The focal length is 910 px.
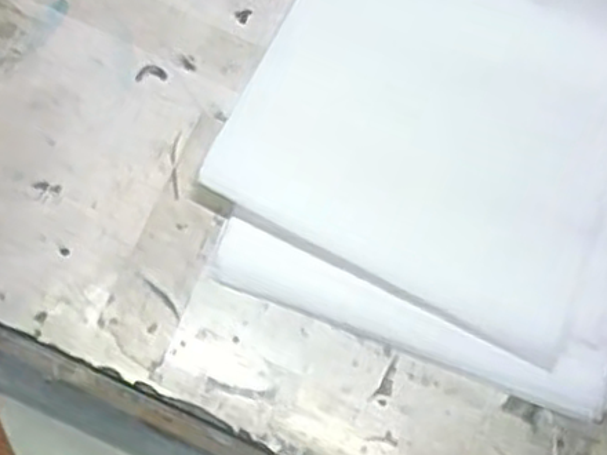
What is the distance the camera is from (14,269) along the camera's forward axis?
0.549 metres

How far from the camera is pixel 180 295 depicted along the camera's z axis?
57.2 centimetres

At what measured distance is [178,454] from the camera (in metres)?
0.556

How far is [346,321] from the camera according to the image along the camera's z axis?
23.45 inches

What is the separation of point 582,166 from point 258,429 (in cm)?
29.8

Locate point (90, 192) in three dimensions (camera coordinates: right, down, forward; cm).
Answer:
(-13.8, -2.3, 58.1)

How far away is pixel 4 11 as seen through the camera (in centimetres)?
61.9

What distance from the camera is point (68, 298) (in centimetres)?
54.9

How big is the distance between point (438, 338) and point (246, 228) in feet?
0.452

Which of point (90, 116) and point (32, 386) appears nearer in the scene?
point (32, 386)

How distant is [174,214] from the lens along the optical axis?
593 millimetres

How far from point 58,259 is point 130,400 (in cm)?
9.7

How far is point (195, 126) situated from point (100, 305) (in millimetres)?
146

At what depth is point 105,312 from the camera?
0.553 m

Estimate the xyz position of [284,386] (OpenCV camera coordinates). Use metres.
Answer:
(-0.013, 0.096, 0.566)

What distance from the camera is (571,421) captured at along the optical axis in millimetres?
603

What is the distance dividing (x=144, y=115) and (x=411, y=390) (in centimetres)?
24.9

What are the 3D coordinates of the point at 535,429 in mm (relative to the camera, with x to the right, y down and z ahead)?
(136, 121, 596)

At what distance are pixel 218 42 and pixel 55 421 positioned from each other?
0.292m
